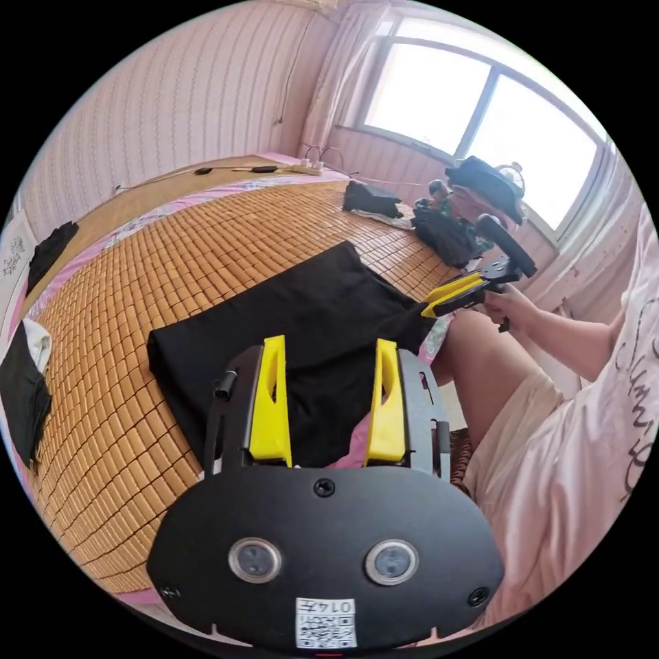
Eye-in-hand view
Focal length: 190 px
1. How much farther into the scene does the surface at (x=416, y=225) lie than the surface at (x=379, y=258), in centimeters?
about 16.7 cm
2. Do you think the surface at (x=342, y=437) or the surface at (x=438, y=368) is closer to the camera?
the surface at (x=342, y=437)
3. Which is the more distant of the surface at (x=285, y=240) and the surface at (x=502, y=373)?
the surface at (x=285, y=240)
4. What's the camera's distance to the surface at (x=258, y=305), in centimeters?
about 32.8 cm
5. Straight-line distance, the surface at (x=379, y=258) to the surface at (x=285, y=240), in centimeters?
about 26.2 cm
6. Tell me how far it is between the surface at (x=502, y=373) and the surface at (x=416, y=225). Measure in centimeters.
about 65.4 cm
